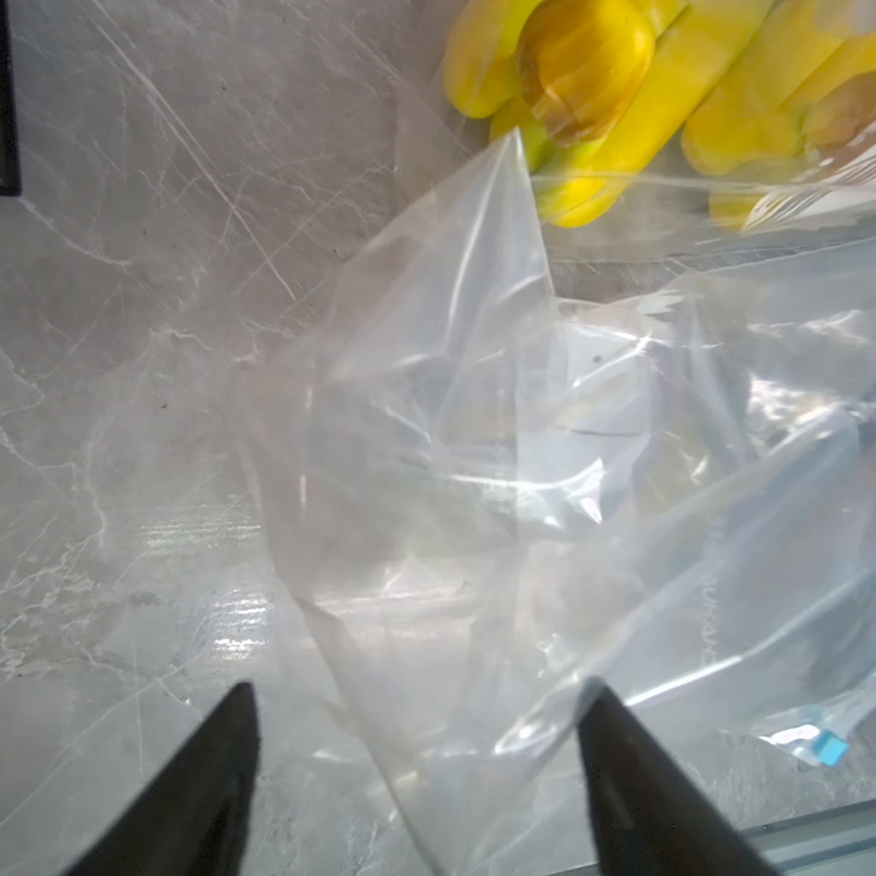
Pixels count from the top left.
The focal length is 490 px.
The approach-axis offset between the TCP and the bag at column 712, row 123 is 17.6 cm.
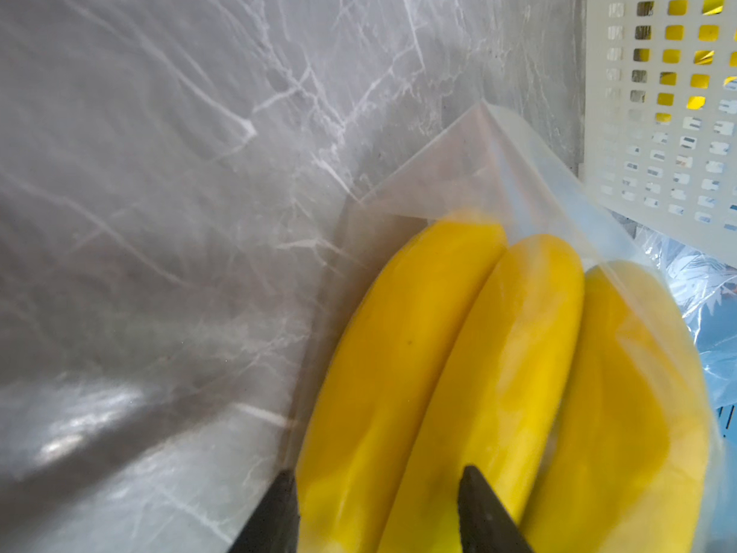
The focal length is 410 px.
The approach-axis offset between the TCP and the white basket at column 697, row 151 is 15.3 cm.
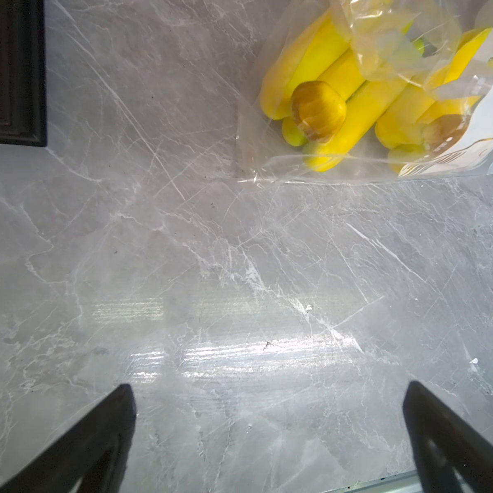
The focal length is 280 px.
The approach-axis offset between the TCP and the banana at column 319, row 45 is 16.5 cm.
